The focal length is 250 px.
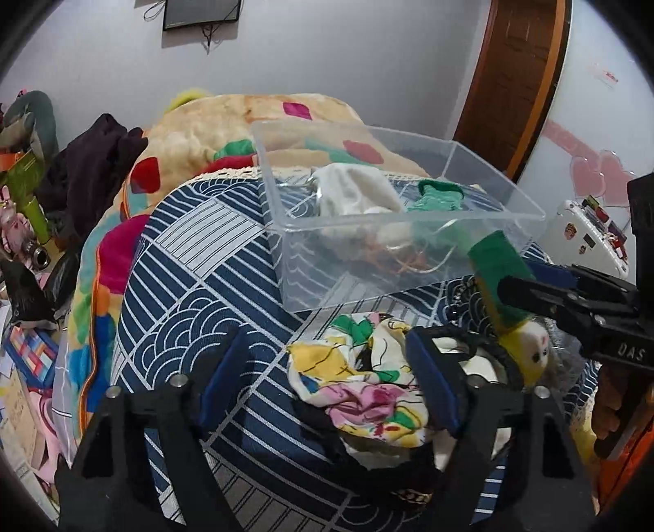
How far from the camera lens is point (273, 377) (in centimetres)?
12.5

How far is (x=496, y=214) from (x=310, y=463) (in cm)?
18.7

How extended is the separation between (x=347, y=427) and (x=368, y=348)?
4.2 cm

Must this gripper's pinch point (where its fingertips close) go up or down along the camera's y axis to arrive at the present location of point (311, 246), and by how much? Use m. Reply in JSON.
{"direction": "up", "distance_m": 0.043}

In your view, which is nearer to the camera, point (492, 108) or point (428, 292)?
point (428, 292)

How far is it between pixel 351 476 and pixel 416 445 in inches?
1.68

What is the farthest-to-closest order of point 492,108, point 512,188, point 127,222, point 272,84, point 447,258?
point 492,108 → point 272,84 → point 127,222 → point 512,188 → point 447,258

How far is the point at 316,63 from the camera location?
1.148 meters

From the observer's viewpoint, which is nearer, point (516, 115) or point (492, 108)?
point (516, 115)

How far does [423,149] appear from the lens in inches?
10.60

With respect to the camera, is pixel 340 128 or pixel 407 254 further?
pixel 340 128

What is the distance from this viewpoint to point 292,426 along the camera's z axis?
0.108m

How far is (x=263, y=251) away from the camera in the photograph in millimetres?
184

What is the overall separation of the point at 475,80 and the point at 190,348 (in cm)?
247.3

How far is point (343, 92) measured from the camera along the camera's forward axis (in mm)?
1367

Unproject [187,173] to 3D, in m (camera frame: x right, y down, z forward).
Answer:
(-0.308, -0.200, 0.465)

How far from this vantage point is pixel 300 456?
3.81 inches

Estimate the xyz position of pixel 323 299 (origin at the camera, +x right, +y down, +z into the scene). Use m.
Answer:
(-0.002, 0.021, 0.151)

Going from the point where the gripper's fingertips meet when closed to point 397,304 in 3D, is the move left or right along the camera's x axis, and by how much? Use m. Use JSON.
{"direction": "right", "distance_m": 0.049}

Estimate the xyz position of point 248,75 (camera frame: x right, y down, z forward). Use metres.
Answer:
(-0.442, -1.052, 1.058)

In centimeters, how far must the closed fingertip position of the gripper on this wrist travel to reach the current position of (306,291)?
2.4

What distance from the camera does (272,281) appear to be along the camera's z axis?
6.56 inches

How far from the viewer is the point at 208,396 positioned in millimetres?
66

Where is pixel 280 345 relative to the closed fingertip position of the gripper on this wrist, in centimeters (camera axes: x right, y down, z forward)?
(-2.7, 1.2, 0.7)

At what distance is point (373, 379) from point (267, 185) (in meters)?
0.101

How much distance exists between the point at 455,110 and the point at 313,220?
8.034ft

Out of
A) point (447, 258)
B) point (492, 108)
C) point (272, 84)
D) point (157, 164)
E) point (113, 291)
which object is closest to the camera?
point (447, 258)
